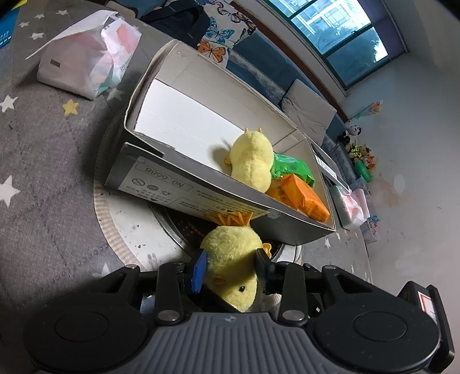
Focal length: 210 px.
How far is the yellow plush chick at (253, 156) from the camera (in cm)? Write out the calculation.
Actual size ≈ 5.3 cm
Opposite edges: (232, 146), (272, 165)
Apparent size = √((272 − 232)² + (165 − 146)²) = 44 px
Depth = focal length × actual size ÷ apparent size = 210 × 5.3 ÷ 44 = 25.3 cm
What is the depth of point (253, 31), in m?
1.204
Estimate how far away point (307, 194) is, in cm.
21.6
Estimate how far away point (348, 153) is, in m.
2.141
